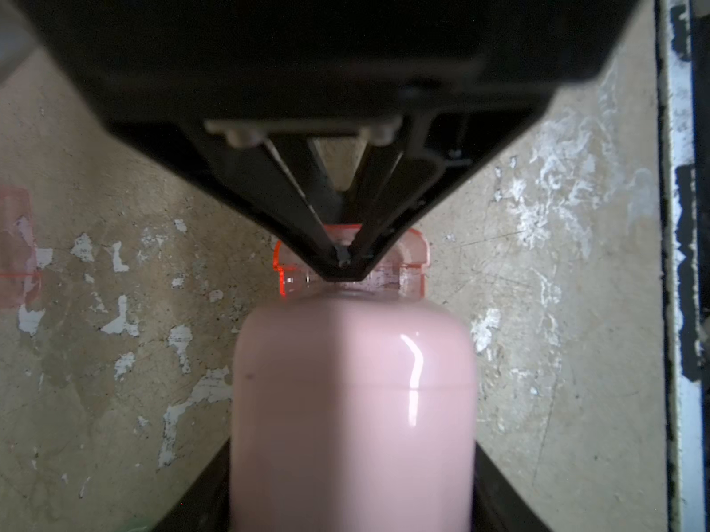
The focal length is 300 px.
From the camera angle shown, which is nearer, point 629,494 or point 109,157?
point 629,494

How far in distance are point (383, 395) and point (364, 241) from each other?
0.039m

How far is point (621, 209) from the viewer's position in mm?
129

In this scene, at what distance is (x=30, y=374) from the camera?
6.41 inches

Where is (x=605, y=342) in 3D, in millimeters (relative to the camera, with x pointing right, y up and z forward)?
(106, -31, 128)

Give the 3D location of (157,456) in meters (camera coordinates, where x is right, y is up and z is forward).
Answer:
(-0.100, -0.091, 0.152)

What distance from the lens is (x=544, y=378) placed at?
0.130 metres

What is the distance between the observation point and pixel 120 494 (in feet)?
0.504

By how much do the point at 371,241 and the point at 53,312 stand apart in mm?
191

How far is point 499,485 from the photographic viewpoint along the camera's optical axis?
0.062 metres

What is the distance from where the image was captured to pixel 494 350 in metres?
0.133

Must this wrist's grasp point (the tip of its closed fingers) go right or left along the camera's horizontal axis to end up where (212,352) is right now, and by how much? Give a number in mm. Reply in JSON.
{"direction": "left", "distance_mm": 71}

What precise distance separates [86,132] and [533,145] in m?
0.232

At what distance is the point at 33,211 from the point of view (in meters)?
0.166

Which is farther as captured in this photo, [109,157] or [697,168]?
[109,157]

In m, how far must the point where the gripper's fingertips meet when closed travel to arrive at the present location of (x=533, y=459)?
0.089

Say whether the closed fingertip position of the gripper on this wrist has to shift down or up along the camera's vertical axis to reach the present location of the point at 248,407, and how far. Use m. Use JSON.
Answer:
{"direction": "up", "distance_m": 0.022}

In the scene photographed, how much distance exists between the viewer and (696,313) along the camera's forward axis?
0.123 meters

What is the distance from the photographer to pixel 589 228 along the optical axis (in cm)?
13.0

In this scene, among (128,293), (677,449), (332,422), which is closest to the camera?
(332,422)

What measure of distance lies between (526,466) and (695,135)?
0.149m

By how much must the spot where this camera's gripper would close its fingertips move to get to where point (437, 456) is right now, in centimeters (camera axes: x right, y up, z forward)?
(1.7, 1.4, -3.6)

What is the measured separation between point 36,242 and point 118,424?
0.106m

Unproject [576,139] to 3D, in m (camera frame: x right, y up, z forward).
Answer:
(0.098, 0.052, 0.132)

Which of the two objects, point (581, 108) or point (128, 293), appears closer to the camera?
point (581, 108)

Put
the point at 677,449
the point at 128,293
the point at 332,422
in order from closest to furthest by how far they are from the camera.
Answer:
the point at 332,422, the point at 677,449, the point at 128,293

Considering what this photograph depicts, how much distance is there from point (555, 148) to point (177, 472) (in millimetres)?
231
